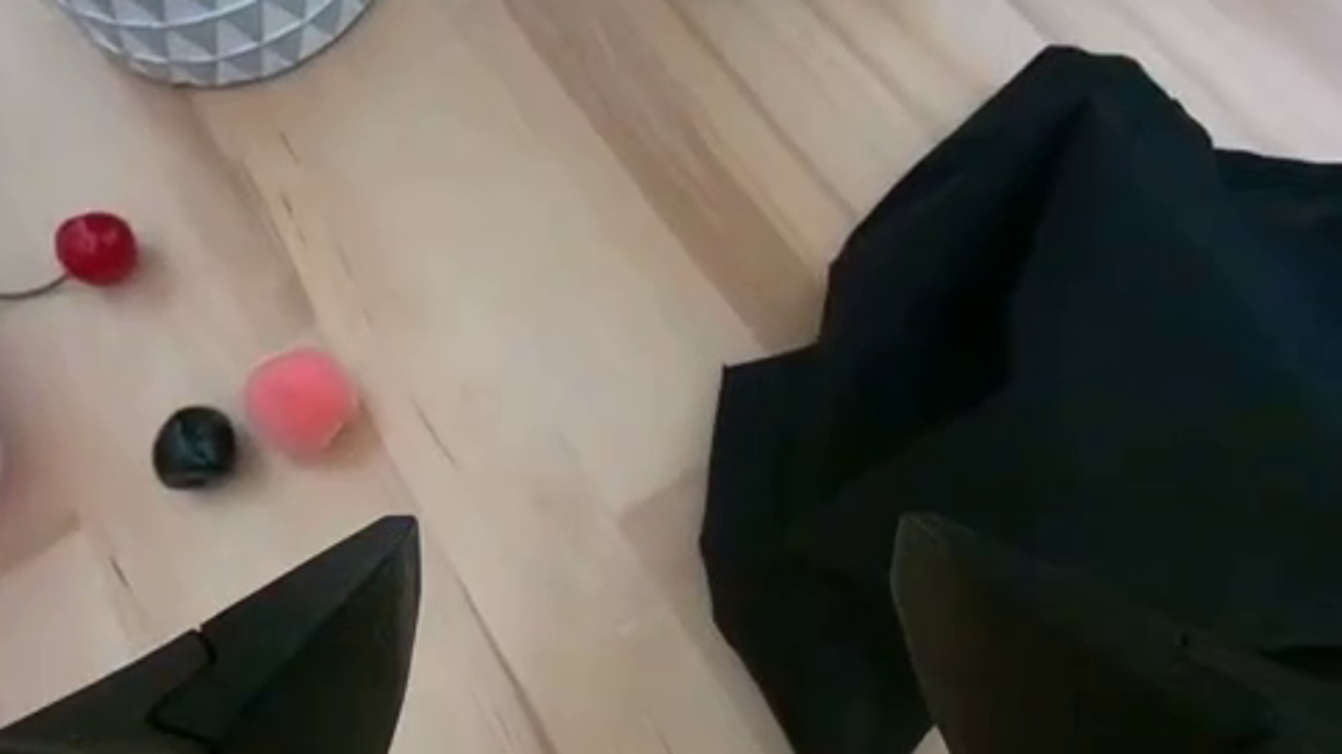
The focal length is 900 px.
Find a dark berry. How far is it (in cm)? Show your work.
Location: (195, 447)
Opposite edges: (196, 406), (196, 489)
Span in the image = 489 − 406 = 83 px
True span ≈ 2.4 cm
Distance = focal length × true span ÷ span in the image = 900 × 2.4 ÷ 83 = 26.0 cm
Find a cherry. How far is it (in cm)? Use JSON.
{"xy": [95, 245], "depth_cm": 28.4}
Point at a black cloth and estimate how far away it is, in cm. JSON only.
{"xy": [1093, 367], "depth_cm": 17.9}
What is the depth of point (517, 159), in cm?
30.4
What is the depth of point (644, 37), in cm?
31.9
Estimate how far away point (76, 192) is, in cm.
31.3
